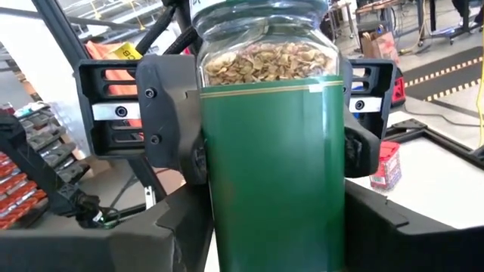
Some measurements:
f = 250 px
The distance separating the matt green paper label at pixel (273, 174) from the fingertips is 3.9 centimeters.
